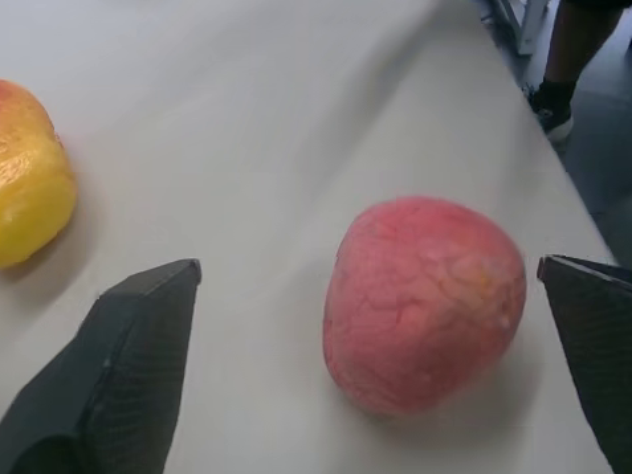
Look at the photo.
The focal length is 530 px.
Before I do anything, I need to know how wide the peach is. In inches, please. Digits only. 1.9
distance camera the peach
In inches, please. Digits only. 4.8
